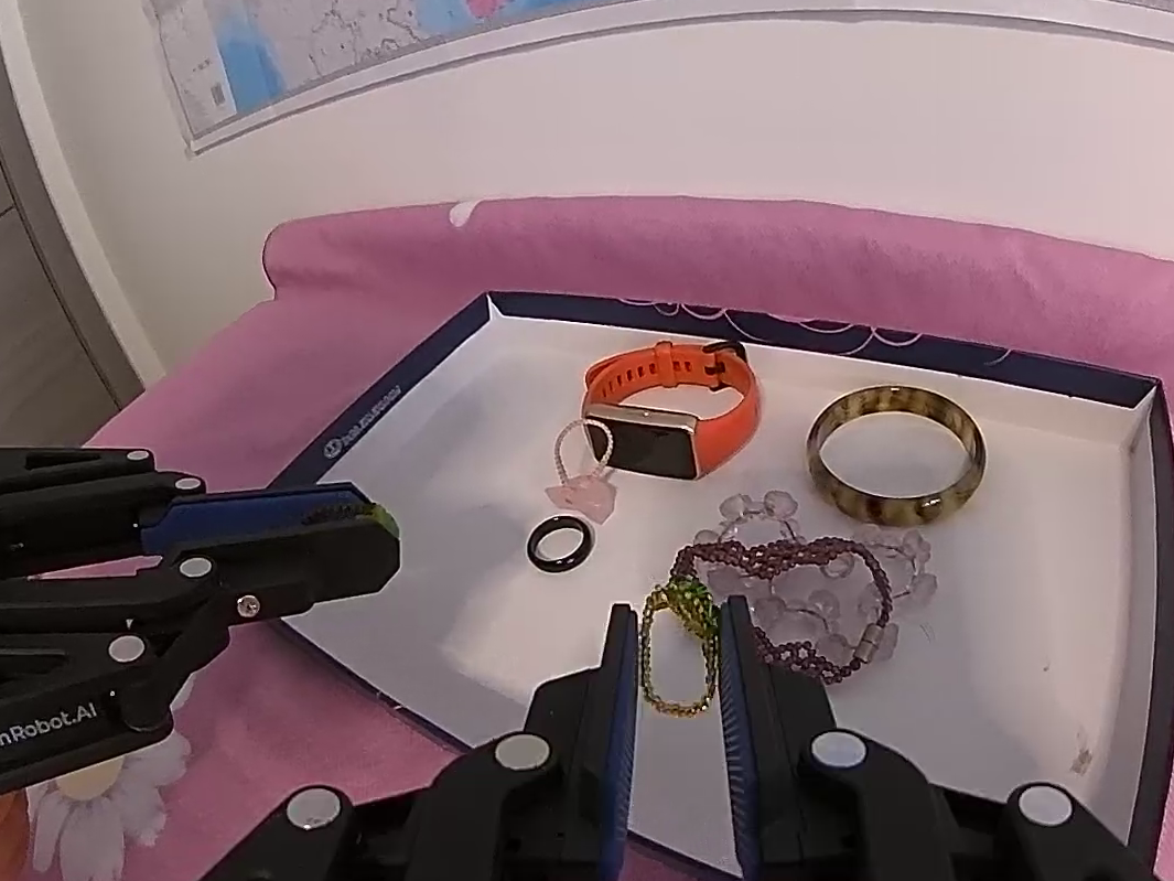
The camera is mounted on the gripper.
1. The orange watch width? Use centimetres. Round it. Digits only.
6
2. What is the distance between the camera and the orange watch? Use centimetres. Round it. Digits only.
23
